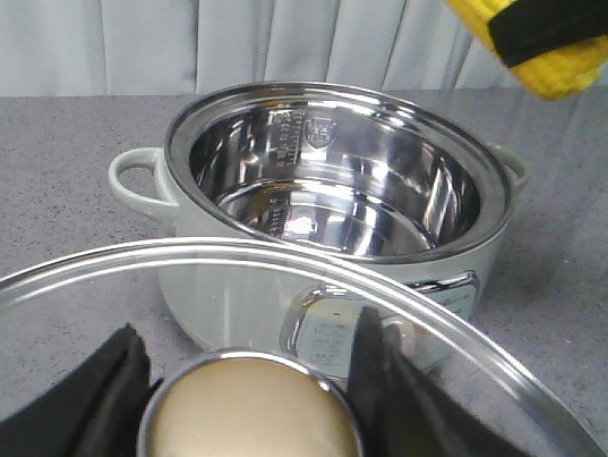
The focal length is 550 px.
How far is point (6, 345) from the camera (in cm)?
39.3
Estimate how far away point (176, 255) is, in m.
0.21
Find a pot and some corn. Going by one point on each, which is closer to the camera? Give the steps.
Pot: pixel (353, 175), depth ≈ 48.6 cm
Corn: pixel (565, 70), depth ≈ 31.4 cm
Comparison: 31.4 < 48.6
Closer to the camera: corn
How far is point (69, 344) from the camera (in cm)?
39.8
